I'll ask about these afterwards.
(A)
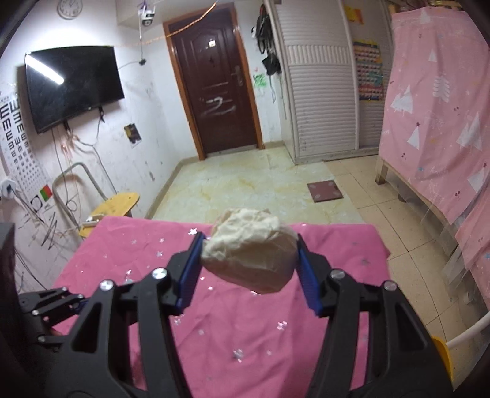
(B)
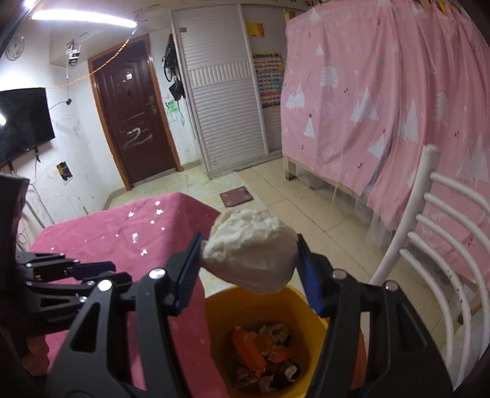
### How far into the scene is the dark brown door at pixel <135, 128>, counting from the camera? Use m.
2.10

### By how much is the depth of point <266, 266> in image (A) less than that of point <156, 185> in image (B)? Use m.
2.23

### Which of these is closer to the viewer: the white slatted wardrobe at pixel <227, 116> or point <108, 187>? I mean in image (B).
white slatted wardrobe at pixel <227, 116>

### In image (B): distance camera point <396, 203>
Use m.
0.74

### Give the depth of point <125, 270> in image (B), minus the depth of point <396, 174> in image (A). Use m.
-0.92

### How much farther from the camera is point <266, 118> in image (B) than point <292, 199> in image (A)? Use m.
0.58

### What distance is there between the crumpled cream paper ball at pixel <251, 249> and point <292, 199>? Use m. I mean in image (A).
1.47

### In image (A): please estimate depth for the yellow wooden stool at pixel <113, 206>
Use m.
0.86

